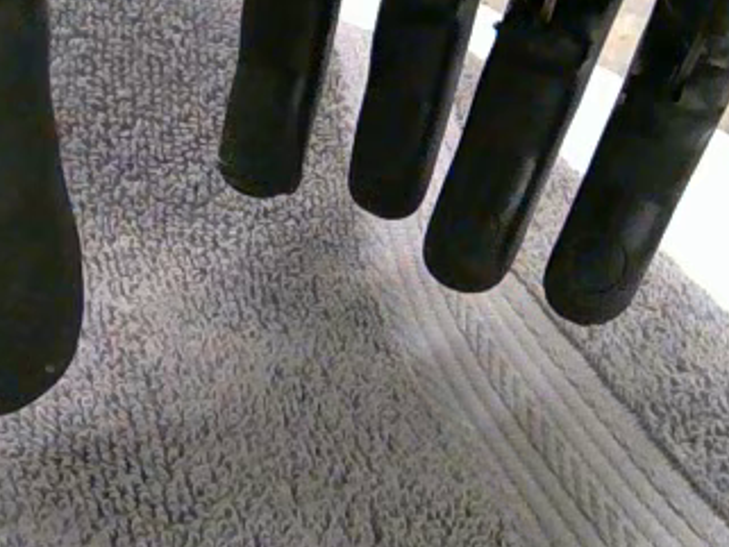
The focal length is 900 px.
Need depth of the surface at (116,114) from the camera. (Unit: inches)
Looks like 7.7 inches.
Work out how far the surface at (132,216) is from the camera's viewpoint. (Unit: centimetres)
It's roughly 18.7 centimetres from the lens.
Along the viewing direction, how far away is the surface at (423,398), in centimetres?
Around 17.5 centimetres.
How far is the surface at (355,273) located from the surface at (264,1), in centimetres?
6.7 centimetres
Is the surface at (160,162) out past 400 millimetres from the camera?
no
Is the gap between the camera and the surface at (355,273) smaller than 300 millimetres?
yes
